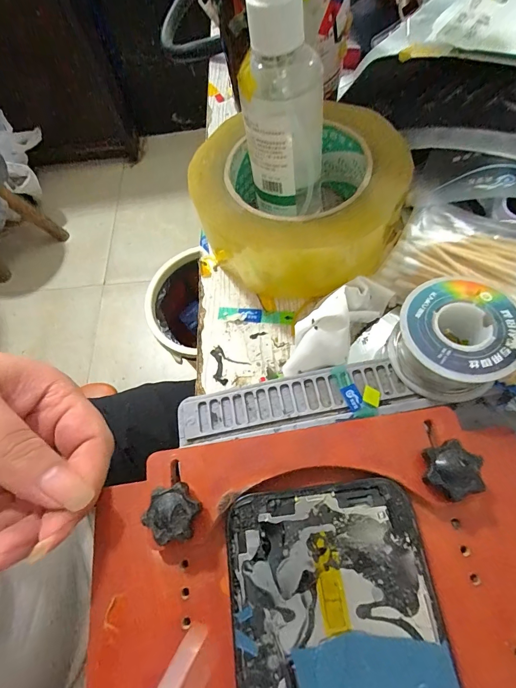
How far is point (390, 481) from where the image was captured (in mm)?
153

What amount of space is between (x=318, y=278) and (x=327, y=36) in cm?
15.1

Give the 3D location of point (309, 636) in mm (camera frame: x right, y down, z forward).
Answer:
(19, 109, 133)

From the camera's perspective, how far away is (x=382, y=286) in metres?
0.20

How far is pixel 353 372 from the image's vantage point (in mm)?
191

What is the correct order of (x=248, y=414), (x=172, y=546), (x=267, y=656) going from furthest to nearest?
(x=248, y=414)
(x=172, y=546)
(x=267, y=656)

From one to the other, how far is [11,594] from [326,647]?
226 mm

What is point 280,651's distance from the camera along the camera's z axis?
0.431ft

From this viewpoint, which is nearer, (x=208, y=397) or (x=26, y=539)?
(x=26, y=539)

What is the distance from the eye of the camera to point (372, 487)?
152 millimetres

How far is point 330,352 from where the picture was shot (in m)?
0.19

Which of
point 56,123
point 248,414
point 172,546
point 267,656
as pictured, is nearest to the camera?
point 267,656

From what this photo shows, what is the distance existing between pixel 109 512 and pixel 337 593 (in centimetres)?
10.3

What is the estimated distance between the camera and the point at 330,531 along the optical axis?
0.481 feet

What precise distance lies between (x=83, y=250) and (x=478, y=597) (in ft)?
4.48

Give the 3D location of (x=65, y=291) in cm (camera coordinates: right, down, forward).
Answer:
(-62.3, -16.9, 114.9)

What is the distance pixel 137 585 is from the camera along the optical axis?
150 mm

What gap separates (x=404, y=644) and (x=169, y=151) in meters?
1.53

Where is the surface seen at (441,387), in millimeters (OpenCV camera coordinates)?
(92, 22, 179)

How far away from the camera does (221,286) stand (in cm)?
23.0

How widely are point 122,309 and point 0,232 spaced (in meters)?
0.49

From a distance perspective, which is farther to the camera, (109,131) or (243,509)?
(109,131)

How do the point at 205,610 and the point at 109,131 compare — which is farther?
the point at 109,131
